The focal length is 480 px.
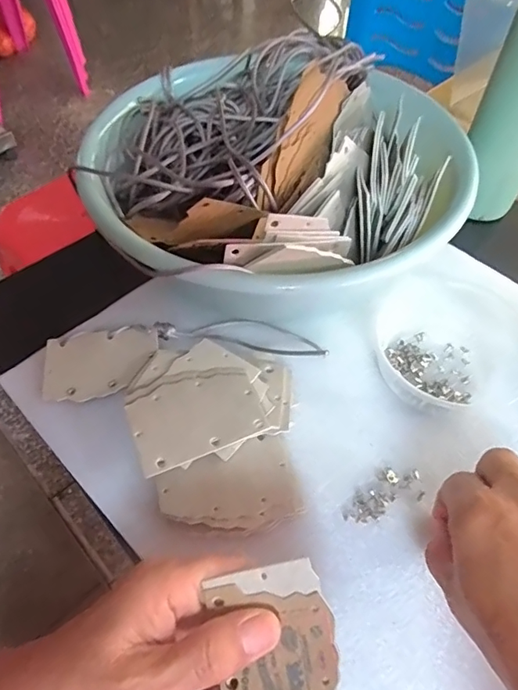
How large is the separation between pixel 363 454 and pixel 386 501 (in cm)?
3.5

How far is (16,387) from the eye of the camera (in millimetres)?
351

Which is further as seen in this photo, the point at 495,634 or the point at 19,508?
the point at 19,508

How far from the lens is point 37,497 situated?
1059 mm

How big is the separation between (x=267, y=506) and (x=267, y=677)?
0.317 ft

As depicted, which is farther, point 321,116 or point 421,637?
point 321,116

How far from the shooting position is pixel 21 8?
2051mm

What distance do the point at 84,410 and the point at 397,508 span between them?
22.4cm

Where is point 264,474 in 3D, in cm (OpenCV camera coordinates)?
(0.4, 8.4, 30.8)

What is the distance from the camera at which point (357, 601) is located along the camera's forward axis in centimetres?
27.7

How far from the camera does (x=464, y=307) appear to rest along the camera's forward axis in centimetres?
38.8

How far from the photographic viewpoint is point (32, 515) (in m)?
1.041

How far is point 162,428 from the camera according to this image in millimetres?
311

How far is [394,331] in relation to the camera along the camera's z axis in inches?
14.90

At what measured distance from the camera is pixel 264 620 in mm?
212

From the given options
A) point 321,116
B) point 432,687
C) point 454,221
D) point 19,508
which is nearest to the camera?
point 432,687

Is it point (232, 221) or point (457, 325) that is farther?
point (457, 325)

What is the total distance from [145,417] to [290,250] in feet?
0.472

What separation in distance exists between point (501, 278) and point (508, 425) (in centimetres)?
14.8

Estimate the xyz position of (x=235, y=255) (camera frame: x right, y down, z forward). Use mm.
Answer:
(-15, -56, 300)

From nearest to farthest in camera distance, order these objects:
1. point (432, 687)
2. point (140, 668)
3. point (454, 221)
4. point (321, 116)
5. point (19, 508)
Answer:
point (140, 668) < point (432, 687) < point (454, 221) < point (321, 116) < point (19, 508)

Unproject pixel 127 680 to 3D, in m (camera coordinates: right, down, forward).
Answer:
(-0.054, 0.137, 0.194)

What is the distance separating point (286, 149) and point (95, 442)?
250 mm
